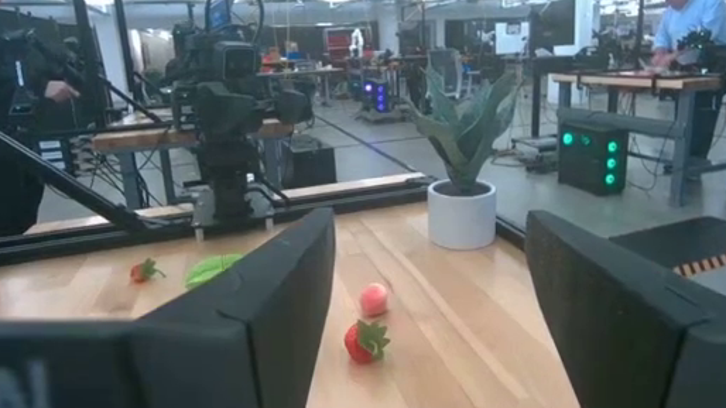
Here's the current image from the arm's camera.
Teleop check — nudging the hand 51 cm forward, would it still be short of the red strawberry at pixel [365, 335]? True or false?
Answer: False.
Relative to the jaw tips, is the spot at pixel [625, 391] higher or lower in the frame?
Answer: Lower.
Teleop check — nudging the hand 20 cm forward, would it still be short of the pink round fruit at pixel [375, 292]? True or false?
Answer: True.
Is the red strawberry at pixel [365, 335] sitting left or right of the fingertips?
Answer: Left!
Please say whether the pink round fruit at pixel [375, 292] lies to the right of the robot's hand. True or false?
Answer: False.
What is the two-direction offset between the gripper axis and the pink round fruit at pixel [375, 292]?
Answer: Left by 1.8 cm / down by 24.1 cm.
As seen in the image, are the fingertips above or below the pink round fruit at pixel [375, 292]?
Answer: Above.
